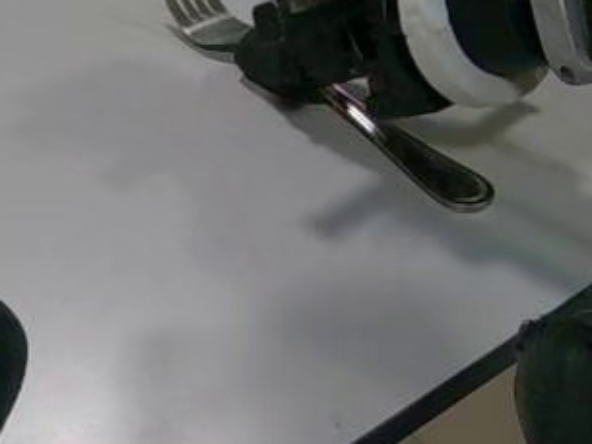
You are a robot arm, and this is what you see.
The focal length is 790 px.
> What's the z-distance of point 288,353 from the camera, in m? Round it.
About 0.23 m.
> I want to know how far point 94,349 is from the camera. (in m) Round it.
About 0.23 m.
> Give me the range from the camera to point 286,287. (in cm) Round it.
About 25 cm.
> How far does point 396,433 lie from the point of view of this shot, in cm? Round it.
About 22 cm.
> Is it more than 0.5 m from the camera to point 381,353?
No.
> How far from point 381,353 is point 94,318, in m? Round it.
About 0.09 m.
